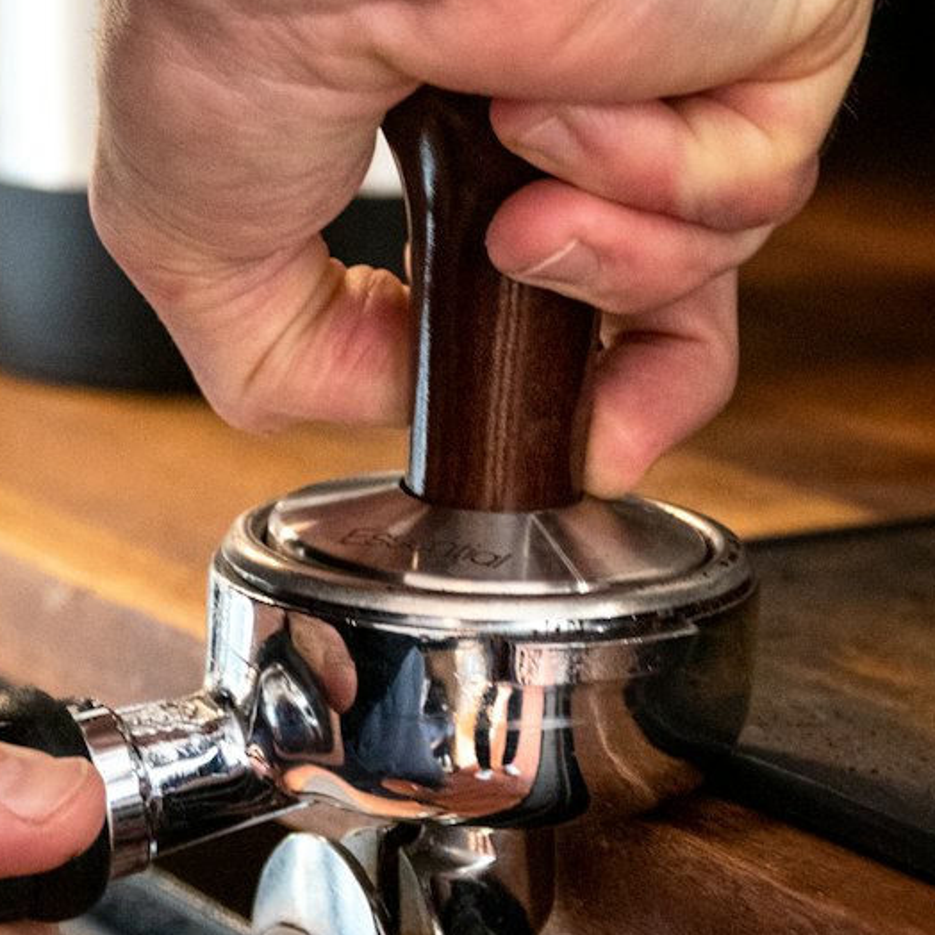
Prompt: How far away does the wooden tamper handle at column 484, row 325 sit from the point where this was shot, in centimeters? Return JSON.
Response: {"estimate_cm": 63.8}

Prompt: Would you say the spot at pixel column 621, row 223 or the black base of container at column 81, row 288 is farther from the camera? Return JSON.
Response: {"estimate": "black base of container at column 81, row 288"}

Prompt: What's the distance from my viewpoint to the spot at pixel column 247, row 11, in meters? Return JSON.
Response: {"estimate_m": 0.601}

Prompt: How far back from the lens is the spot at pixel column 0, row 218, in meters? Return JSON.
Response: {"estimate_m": 0.942}

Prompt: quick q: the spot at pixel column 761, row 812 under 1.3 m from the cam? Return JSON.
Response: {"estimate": true}

